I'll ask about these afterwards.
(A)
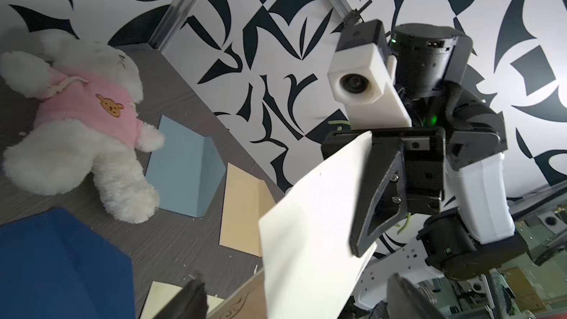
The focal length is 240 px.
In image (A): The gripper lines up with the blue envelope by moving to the left.
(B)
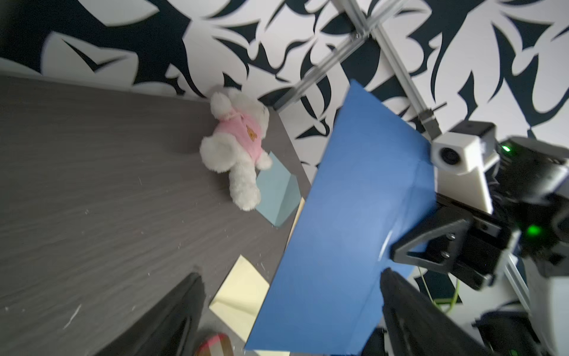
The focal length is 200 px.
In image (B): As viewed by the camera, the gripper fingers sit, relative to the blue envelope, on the left.
